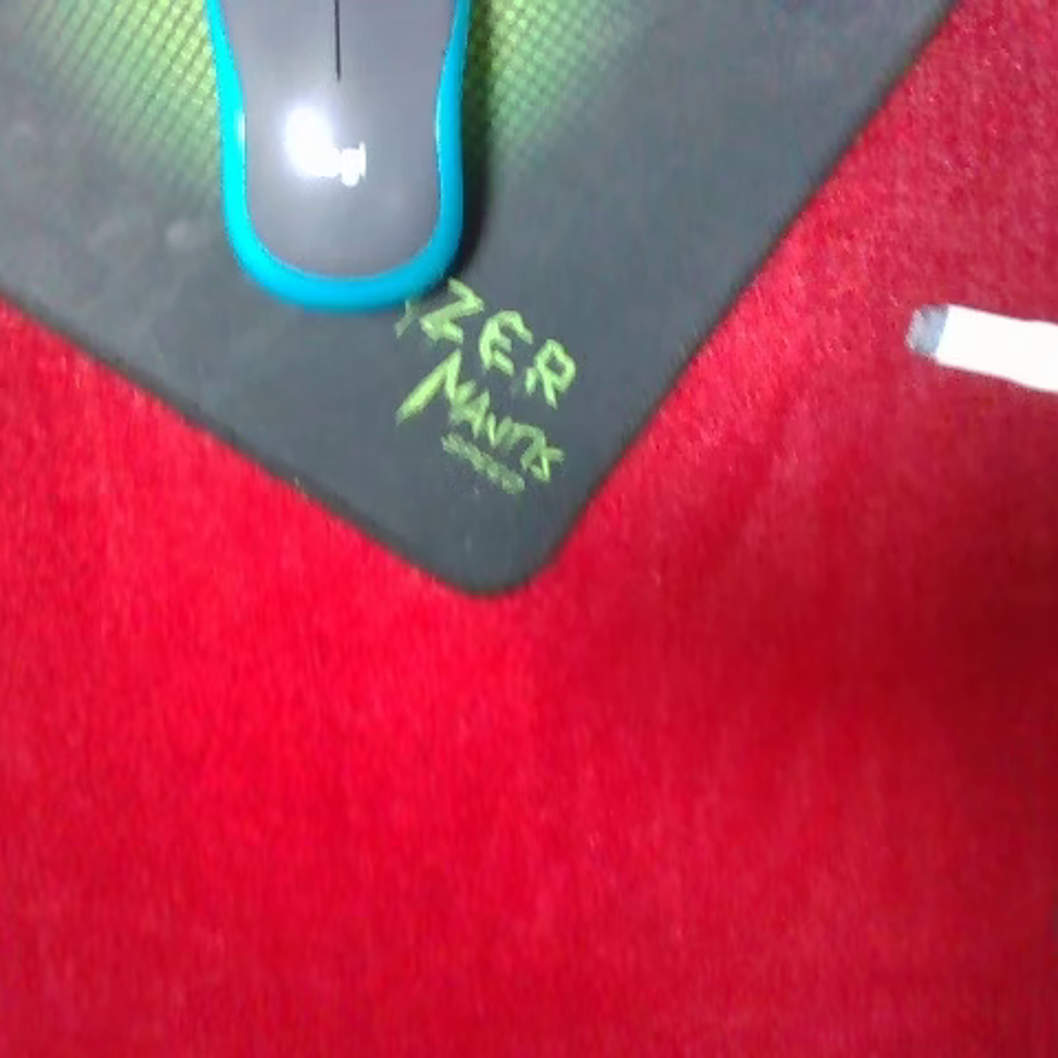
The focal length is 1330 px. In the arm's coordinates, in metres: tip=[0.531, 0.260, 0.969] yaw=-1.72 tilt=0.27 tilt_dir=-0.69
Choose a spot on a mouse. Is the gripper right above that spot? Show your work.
Mouse: at (340, 89)
Where the gripper would land: (345, 505)
Error right in the image: about 0.000 m
Error up in the image: about 0.095 m
Image right, in the arm's axes = (cos(yaw), sin(yaw)) = (cos(-1.72), sin(-1.72)) = (-0.149, -0.989)
Image up, in the arm's axes = (-sin(yaw), cos(yaw)) = (0.989, -0.149)
Move = error right * image right + error up * image up = 0.000 * (-0.149, -0.989) + 0.095 * (0.989, -0.149) = (0.094, -0.014) m
New position = tip + move = (0.531, 0.260) + (0.094, -0.014) = (0.625, 0.246) m
Distance to move = sqrt(0.094^2 + (-0.014)^2) = 0.095 m
Lined up (within 0.02 m)? 0.095 >= 0.02, so no
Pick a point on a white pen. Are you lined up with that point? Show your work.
White pen: at (1050, 358)
Where the gripper would land: (345, 505)
Error right in the image: about 0.177 m
Error up in the image: about 0.035 m
Image right, in the arm's axes = (cos(yaw), sin(yaw)) = (cos(-1.72), sin(-1.72)) = (-0.149, -0.989)
Image up, in the arm's axes = (-sin(yaw), cos(yaw)) = (0.989, -0.149)
Move = error right * image right + error up * image up = 0.177 * (-0.149, -0.989) + 0.035 * (0.989, -0.149) = (0.008, -0.180) m
New position = tip + move = (0.531, 0.260) + (0.008, -0.180) = (0.539, 0.080) m
Distance to move = sqrt(0.008^2 + (-0.180)^2) = 0.180 m
Lined up (within 0.02 m)? 0.180 >= 0.02, so no
